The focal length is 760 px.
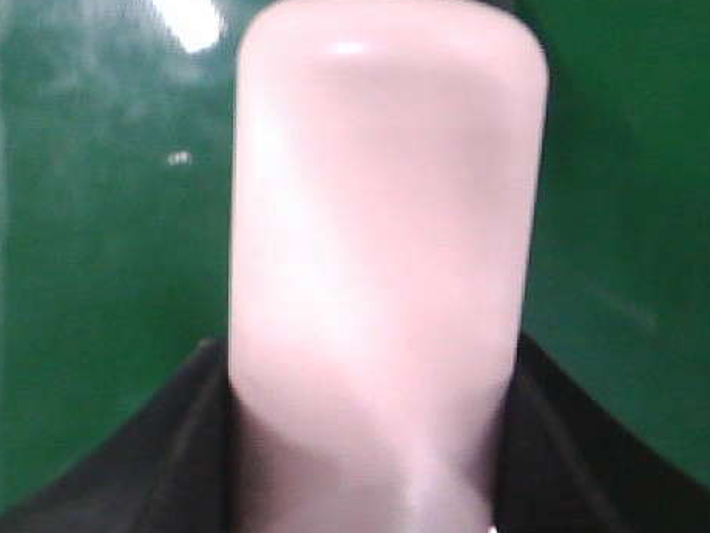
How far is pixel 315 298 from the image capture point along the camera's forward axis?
0.334 ft

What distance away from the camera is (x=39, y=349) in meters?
0.171

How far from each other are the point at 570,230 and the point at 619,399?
0.041 m

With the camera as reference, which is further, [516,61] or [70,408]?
[70,408]

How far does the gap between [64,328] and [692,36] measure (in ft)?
0.470

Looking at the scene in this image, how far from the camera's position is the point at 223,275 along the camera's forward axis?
164 mm

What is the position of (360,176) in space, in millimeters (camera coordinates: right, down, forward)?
(1, -11, 96)

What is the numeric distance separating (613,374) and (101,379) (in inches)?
4.49

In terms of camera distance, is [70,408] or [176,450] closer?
[176,450]

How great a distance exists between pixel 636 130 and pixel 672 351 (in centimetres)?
5.0

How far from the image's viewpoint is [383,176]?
0.097 metres

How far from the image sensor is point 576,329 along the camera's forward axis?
16.9cm

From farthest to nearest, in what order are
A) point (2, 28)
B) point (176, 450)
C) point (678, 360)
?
1. point (678, 360)
2. point (2, 28)
3. point (176, 450)

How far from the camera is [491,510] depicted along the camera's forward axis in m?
0.112

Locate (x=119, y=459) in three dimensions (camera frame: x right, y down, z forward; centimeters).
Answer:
(-2.7, 2.2, 9.0)

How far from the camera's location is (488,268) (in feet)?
0.340

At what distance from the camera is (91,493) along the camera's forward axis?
8.7 centimetres

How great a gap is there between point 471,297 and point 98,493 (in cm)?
5.1

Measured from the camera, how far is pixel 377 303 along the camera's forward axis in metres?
0.101

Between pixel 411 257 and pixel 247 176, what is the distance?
2.5cm

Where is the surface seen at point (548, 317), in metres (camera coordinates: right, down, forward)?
(0.042, 0.011, 0.168)

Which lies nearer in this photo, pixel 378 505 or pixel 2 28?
pixel 378 505

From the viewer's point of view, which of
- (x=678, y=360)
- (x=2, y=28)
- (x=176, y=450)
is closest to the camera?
(x=176, y=450)
